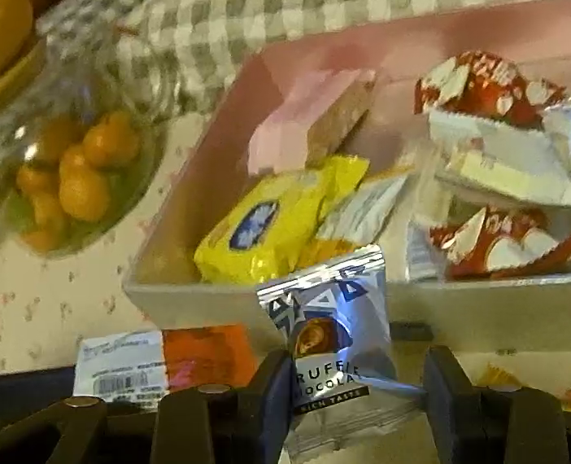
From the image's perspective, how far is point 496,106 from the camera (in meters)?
0.285

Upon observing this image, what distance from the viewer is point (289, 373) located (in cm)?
12.8

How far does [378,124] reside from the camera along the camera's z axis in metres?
0.349

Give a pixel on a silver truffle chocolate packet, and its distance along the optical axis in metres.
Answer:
[340,346], 0.137 metres

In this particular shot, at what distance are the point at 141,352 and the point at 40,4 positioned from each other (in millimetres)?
618

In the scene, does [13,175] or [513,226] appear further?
[13,175]

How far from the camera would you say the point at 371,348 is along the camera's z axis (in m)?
0.137

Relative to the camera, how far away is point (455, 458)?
3.62 inches

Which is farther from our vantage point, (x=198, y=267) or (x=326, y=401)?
(x=198, y=267)

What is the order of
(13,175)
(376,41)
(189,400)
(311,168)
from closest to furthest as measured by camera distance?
(189,400), (311,168), (376,41), (13,175)

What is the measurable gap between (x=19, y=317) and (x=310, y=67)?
0.845 feet

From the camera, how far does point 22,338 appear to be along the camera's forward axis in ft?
1.206

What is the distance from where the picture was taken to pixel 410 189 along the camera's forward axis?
0.855 feet

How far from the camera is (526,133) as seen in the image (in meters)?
0.268

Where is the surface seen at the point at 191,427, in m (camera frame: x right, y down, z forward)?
(-0.014, 0.028, 0.084)

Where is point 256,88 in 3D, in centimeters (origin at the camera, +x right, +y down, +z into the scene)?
(-2.0, -9.2, 38.6)

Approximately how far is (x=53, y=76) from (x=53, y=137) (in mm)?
42

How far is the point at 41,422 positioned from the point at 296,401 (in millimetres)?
60
